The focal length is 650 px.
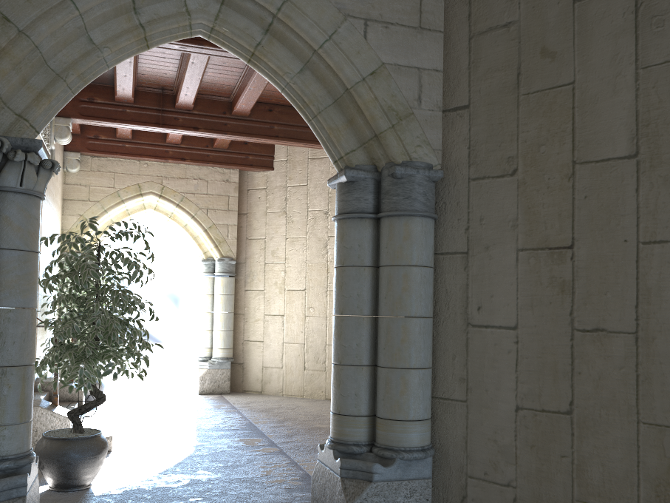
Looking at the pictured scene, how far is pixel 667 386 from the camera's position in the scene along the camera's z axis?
237 centimetres

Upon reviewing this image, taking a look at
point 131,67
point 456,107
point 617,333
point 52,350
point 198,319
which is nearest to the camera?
point 617,333

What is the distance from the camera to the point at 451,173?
3.12 metres

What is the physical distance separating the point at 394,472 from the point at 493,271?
100 cm

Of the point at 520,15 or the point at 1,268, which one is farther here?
the point at 520,15

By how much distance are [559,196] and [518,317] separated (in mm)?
537

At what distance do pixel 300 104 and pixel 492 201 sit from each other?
1.00m

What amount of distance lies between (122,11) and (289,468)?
9.87ft

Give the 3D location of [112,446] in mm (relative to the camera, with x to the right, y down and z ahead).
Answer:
(-1714, 1500, 4977)

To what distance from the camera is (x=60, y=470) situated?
3.66 metres

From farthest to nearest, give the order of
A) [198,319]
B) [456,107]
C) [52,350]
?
[198,319]
[52,350]
[456,107]

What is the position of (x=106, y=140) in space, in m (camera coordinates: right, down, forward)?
(-2.79, -1.35, 8.08)

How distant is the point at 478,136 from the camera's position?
3.03 m

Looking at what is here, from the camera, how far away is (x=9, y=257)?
261 cm

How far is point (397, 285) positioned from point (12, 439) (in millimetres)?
1720

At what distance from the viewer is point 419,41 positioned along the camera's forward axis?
3.10 metres

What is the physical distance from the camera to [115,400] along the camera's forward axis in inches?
298

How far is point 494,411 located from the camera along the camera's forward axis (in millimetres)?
2843

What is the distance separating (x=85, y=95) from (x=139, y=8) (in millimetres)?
4151

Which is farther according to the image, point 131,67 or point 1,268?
point 131,67

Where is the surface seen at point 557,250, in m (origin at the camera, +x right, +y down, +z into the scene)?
(0.92, 0.00, 2.72)

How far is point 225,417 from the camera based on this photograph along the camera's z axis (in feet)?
21.4

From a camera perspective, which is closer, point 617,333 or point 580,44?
point 617,333
